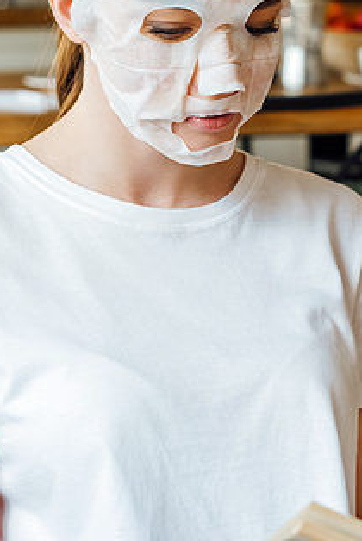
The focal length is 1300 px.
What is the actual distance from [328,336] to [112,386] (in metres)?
0.19

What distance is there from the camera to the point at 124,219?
1005mm

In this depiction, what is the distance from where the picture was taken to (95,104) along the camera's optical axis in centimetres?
105

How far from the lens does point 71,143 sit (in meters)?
1.04

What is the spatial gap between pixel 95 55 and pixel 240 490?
355 mm

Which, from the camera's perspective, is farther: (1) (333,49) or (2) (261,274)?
(1) (333,49)

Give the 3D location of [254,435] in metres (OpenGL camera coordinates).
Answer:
(0.05, -0.12, -0.97)

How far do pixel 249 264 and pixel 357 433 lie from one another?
17cm

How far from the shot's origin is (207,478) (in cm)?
95

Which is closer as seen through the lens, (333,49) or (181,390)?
(181,390)

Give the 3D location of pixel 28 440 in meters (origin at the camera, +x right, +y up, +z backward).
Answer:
(-0.11, -0.12, -0.93)

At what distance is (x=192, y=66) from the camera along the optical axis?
100cm

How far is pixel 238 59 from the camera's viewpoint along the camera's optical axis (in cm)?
101

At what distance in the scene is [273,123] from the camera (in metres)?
2.07

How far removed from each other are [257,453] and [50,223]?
0.76ft

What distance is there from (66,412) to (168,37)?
0.30m

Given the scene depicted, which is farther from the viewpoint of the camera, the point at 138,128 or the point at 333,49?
the point at 333,49

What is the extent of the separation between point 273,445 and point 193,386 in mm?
77

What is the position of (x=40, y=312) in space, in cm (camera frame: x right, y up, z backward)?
(-10, -3, -95)

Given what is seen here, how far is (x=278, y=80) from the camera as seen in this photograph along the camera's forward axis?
258 cm

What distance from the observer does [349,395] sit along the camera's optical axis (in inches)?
40.3
